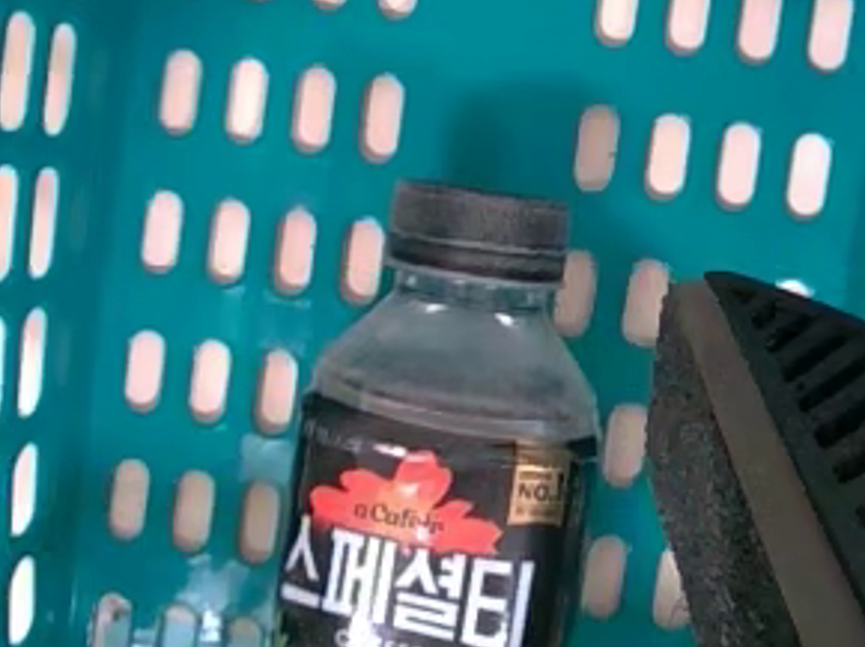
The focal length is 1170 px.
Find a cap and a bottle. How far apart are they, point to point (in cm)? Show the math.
Cap: at (457, 231), depth ≈ 24.5 cm
Bottle: at (448, 418), depth ≈ 23.4 cm
Offset in the image plane ≈ 3.7 cm
Depth offset = 24.5 - 23.4 = 1.1 cm
Straight-line distance = √(offset in the image plane² + depth offset²) = √(3.7² + 1.1²) = 3.9 cm
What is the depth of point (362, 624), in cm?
23.5
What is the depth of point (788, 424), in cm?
9.5
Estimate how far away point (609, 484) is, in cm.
29.8
